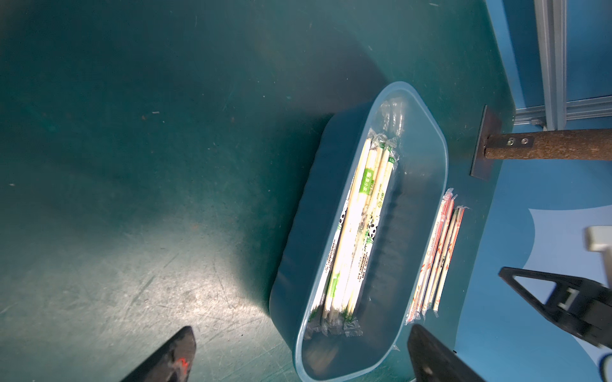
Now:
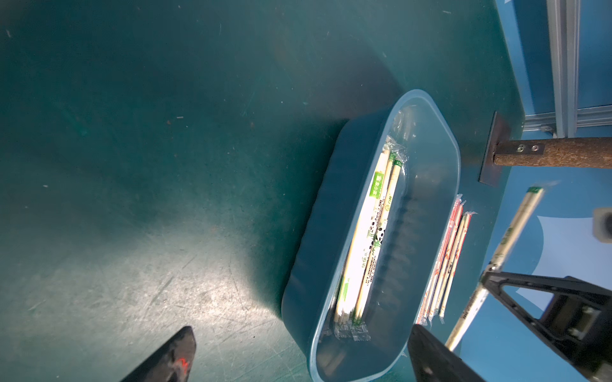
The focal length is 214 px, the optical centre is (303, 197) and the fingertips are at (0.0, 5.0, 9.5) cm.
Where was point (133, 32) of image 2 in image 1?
[102, 25]
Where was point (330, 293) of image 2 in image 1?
[314, 291]
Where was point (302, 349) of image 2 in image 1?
[290, 346]
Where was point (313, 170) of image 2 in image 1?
[299, 165]
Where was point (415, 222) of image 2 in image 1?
[405, 216]
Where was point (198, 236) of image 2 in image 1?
[179, 235]
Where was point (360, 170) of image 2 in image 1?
[344, 164]
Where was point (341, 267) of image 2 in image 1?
[326, 264]
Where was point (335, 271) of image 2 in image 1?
[319, 269]
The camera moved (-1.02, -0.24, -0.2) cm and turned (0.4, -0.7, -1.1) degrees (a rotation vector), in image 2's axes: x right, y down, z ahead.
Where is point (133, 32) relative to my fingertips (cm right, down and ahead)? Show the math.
In image 1: (102, 25)
Lens distortion: small
Without the rotation = (102, 25) rotated by (-0.4, 0.7, 1.1) degrees = (111, 26)
Parallax in x = 111 − 133 = -22 px
Pixels from centre = 111 − 303 = -192 px
Depth = (focal length × move right − pixels from centre × move ahead) / parallax = (214 × (-1.02) − (-192) × (-0.2)) / (-22) = (-218.28 − 38.4) / (-22) = -256.68 / (-22) = 11.7 cm
Right of the camera ≈ -9.3 cm
Down from the camera ≈ -8.5 cm
Offset = (right, down, depth) − fingertips = (-9.3, -8.5, 11.7) − (0.0, 5.0, 9.5) = (-9.3, -13.5, 2.2) cm
Between the fingers? no
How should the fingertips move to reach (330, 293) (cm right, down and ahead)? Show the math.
In image 1: (314, 291)
Lens distortion: small
Without the rotation = (314, 291) rotated by (-0.4, 0.7, 1.1) degrees = (315, 293)
Parallax in x = 315 − 330 = -15 px
Pixels from centre = 315 − 303 = 12 px
Depth = (focal length × move right − pixels from centre × move ahead) / parallax = (214 × (-1.02) − 12 × (-0.2)) / (-15) = (-218.28 − (-2.4)) / (-15) = -215.88 / (-15) = 14.4 cm
Right of the camera ≈ 1.8 cm
Down from the camera ≈ 6.1 cm
Offset = (right, down, depth) − fingertips = (1.8, 6.1, 14.4) − (0.0, 5.0, 9.5) = (1.8, 1.1, 4.9) cm
Between the fingers? no
